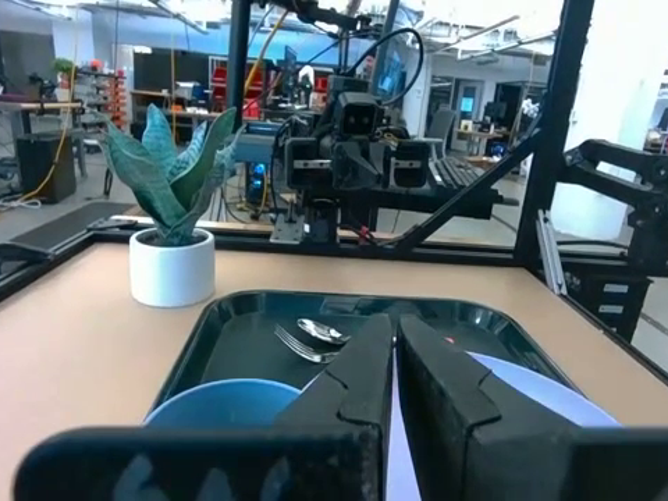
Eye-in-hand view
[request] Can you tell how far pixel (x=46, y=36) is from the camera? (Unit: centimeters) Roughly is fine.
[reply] 399 cm
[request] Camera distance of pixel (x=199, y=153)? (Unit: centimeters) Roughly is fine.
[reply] 50 cm
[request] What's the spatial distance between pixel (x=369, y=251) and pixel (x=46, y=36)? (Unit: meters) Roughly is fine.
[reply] 4.52 m
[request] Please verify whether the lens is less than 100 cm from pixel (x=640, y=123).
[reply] no
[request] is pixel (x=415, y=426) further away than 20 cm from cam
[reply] no
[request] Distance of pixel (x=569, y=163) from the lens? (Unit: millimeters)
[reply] 740 mm
